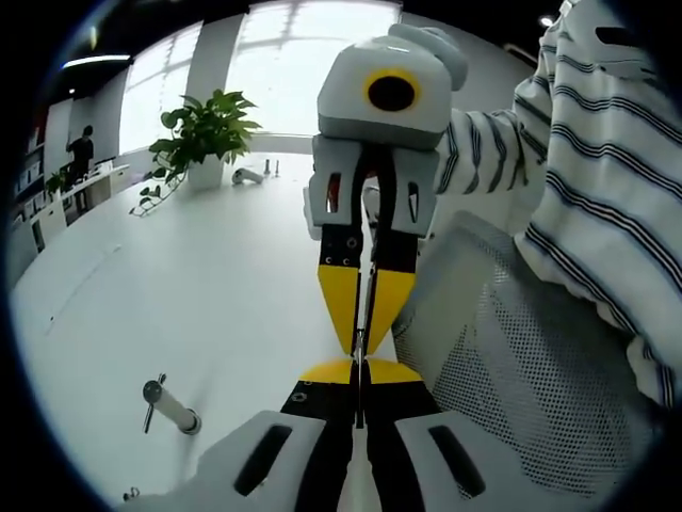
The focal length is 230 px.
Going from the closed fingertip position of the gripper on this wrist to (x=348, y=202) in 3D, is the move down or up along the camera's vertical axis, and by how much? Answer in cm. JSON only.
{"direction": "up", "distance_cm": 9.1}

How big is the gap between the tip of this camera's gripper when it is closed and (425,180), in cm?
11.5

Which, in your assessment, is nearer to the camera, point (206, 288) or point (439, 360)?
point (439, 360)

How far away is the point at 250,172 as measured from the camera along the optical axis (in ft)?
2.379

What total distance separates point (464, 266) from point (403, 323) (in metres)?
0.105

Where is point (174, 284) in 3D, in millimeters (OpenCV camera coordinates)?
(-271, 35, 255)

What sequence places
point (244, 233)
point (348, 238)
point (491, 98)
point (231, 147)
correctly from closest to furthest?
1. point (348, 238)
2. point (244, 233)
3. point (231, 147)
4. point (491, 98)

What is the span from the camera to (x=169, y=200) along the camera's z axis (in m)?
0.531

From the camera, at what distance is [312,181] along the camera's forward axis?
125mm

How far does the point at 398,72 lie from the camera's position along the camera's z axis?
7.6 cm

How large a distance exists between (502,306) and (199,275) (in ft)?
1.296

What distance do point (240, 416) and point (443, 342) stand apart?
8.54 inches

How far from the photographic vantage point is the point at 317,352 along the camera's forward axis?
0.223 metres

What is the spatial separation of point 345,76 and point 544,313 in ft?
0.735

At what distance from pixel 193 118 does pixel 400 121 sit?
777 mm

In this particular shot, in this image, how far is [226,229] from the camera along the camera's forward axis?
0.416m

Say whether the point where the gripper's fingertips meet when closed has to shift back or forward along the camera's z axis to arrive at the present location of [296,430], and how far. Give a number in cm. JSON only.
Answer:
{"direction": "back", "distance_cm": 6.5}

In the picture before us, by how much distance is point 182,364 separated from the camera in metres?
0.165

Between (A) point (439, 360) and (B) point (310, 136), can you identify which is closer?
(A) point (439, 360)

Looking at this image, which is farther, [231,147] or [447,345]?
[231,147]

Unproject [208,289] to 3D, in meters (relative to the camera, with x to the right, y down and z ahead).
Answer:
(-0.206, 0.040, 0.265)

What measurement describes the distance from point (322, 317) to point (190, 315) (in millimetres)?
173

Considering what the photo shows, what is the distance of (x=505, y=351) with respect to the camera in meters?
0.161

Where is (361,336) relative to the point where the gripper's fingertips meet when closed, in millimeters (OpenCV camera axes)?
(0, -17, 4)

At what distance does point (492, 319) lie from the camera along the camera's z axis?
190 mm

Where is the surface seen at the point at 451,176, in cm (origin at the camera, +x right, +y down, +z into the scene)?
(10.6, -9.4, 22.4)

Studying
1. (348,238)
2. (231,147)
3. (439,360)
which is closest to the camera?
(348,238)
